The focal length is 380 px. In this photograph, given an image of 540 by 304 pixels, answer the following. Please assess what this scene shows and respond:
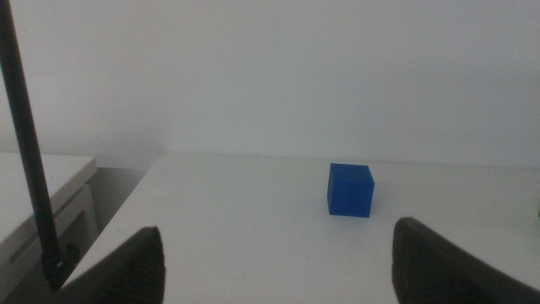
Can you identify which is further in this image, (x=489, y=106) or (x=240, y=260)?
(x=489, y=106)

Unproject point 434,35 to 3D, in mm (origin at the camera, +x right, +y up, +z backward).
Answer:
(244, 173, -571)

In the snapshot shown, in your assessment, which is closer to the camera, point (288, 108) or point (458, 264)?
point (458, 264)

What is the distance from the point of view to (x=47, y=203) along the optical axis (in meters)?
0.463

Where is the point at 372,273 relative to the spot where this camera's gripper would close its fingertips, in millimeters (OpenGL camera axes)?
(103, -95, -281)

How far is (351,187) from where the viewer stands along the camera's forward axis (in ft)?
1.575

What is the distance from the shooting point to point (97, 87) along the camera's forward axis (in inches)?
24.93

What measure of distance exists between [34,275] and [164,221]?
18.0 centimetres

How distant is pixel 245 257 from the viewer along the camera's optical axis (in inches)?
16.51

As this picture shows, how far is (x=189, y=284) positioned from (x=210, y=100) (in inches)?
13.05

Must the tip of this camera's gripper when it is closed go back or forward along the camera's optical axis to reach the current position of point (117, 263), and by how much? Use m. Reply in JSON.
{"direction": "back", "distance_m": 0.026}

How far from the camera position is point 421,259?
3.86 inches

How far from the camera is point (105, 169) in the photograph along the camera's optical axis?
69.8 centimetres

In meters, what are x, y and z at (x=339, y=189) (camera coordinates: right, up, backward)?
(0.088, -0.047, -0.483)

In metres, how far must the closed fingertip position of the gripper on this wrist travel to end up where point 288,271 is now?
0.295

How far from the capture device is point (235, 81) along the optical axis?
0.616 meters

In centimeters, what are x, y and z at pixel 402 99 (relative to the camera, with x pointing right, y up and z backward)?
(21.2, 8.4, -61.3)

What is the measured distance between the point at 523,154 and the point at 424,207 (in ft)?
0.829

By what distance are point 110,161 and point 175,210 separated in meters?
0.255

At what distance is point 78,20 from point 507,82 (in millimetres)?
667

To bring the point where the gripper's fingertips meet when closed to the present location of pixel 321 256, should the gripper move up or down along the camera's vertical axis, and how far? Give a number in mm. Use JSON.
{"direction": "down", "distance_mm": 84}

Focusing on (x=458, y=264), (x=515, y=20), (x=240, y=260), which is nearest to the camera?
(x=458, y=264)

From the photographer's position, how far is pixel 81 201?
0.617 m

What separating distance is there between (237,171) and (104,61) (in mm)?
276

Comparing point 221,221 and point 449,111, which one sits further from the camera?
point 449,111

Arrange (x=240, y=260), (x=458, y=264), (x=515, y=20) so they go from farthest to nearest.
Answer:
(x=515, y=20), (x=240, y=260), (x=458, y=264)

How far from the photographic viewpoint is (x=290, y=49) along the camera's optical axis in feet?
1.936
